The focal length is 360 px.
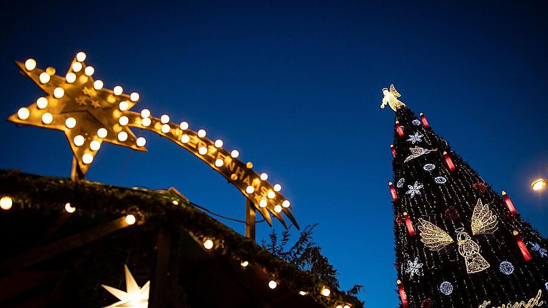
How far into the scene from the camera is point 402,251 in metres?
27.3

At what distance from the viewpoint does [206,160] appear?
7930 mm

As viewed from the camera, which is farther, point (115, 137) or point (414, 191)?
point (414, 191)

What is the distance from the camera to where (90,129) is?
19.9 ft

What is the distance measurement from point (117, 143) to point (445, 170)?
27088 mm

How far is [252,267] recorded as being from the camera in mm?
5895

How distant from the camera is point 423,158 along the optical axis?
100 ft

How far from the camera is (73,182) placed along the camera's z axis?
4180 mm

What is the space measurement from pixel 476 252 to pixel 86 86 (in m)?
24.1

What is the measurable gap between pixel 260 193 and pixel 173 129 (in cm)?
233

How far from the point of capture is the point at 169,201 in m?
4.67

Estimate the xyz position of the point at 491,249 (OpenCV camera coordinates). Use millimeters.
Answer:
(13273, 5838, 22156)

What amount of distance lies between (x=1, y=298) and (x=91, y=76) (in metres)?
4.17

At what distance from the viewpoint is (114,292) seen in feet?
17.9

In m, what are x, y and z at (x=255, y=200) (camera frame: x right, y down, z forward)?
(-0.39, 0.99, 7.74)

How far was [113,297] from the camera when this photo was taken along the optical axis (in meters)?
7.46

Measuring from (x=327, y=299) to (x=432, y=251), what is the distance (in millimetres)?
22088

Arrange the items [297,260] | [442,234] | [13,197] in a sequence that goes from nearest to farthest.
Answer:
[13,197], [297,260], [442,234]

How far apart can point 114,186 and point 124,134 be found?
2353 mm

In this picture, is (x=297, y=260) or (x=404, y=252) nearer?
(x=297, y=260)

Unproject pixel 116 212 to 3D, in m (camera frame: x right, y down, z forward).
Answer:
(-1.93, 0.71, 4.45)

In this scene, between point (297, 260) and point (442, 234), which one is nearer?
point (297, 260)

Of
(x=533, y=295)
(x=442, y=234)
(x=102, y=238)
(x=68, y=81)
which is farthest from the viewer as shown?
(x=442, y=234)
